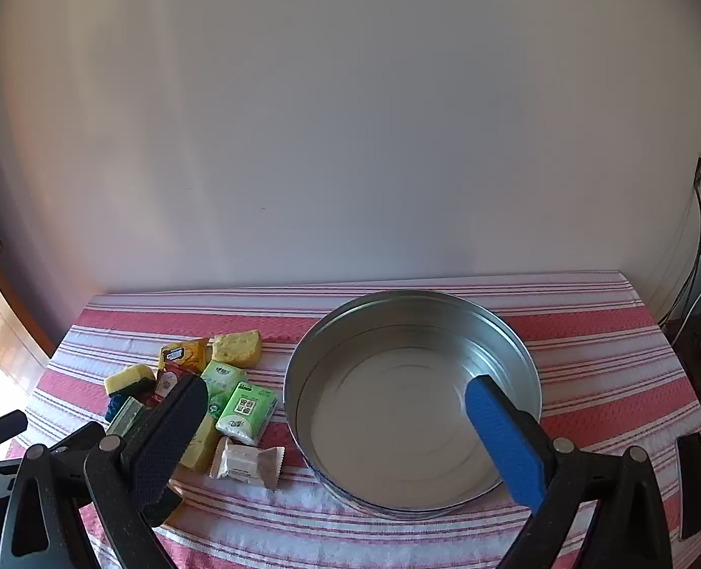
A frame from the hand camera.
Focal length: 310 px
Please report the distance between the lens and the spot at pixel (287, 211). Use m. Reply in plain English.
Looking through the camera, the spot at pixel (287, 211) is about 0.477 m away.
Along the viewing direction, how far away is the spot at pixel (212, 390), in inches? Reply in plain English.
From where the picture was taken, the spot at pixel (212, 390) is about 12.2 in away.
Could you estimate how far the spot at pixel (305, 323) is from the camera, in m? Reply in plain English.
The distance from the camera to the spot at pixel (305, 323) is 0.430 m.
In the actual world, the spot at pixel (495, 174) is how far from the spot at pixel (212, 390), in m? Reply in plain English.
The vector from the spot at pixel (495, 174) to the spot at pixel (212, 390) has a length of 0.506 m.
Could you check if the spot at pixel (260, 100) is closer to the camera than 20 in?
Yep.
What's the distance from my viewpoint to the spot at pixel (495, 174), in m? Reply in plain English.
The spot at pixel (495, 174) sits 0.445 m from the camera.
